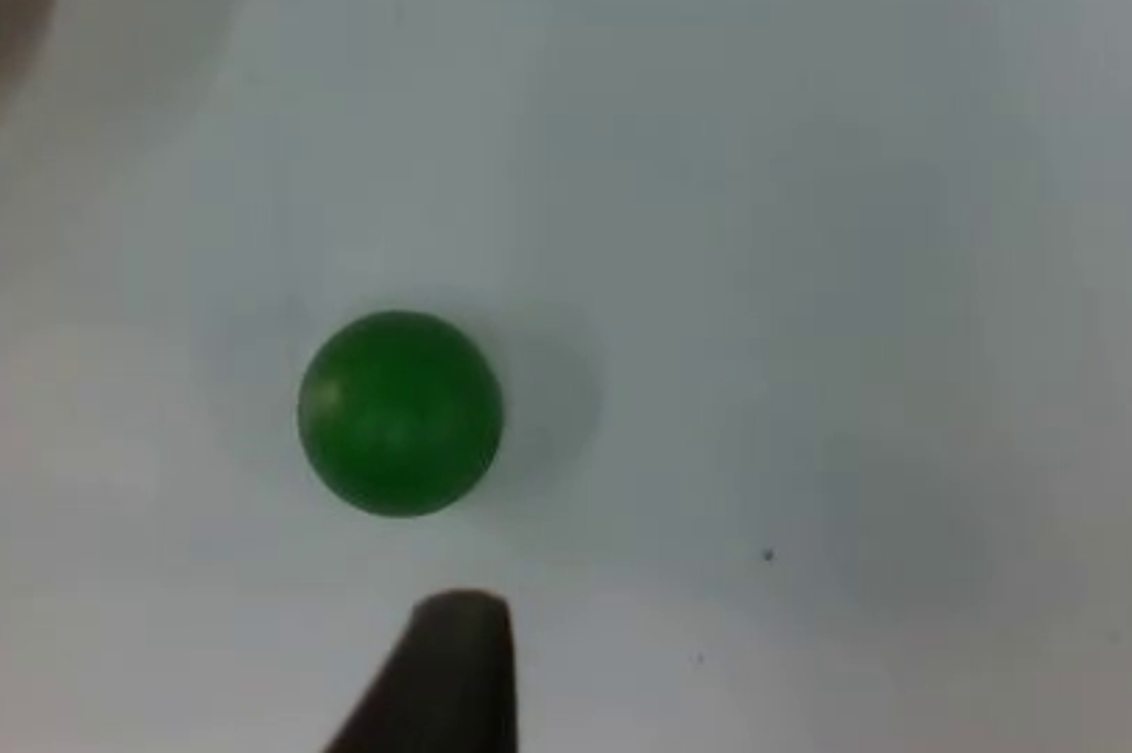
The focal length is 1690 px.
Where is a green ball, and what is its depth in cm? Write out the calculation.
Location: (397, 414)
Edge pixels: (296, 414), (503, 414)
Apparent size = 503 - 296 = 207 px
Physical size: about 4.3 cm
Distance from the camera = focal length * physical size / apparent size = 1690 * 4.3 / 207 = 35.1 cm
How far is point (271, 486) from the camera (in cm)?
38.0
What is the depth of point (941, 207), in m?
0.391
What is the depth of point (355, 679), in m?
0.365
